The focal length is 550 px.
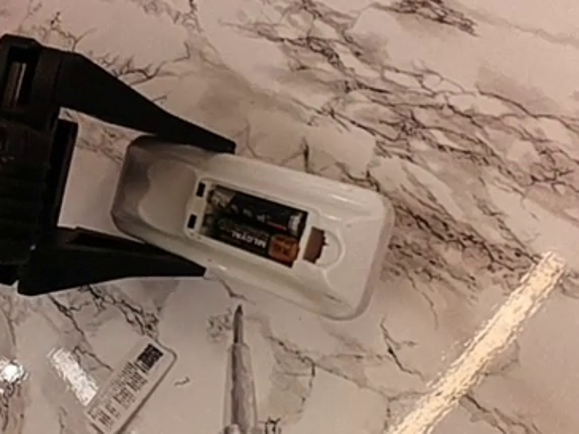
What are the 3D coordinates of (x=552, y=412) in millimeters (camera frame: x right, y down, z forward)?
(125, 89, 226)

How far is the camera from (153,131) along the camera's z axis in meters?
0.211

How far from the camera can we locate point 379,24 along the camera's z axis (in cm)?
34.3

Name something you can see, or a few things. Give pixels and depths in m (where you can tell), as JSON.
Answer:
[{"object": "slim clear-handled screwdriver", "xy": [236, 393]}, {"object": "small printed label", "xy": [128, 388], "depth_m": 0.267}]

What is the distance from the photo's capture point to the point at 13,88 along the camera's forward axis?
187 mm

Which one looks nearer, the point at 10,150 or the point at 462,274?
the point at 10,150

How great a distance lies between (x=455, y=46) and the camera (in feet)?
1.061

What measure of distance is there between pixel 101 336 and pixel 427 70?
24.6cm

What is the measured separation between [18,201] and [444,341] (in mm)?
201

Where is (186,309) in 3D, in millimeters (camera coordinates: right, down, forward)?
(-54, 49, 285)

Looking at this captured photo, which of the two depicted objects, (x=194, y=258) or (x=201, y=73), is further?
(x=201, y=73)

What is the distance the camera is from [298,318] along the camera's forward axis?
0.271m

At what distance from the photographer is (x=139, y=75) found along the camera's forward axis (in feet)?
1.207

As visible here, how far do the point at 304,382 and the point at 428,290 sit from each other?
76mm

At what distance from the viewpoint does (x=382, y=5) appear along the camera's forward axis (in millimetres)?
350

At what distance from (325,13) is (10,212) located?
28.7 cm

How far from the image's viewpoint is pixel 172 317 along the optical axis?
0.933ft

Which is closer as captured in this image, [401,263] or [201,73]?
[401,263]
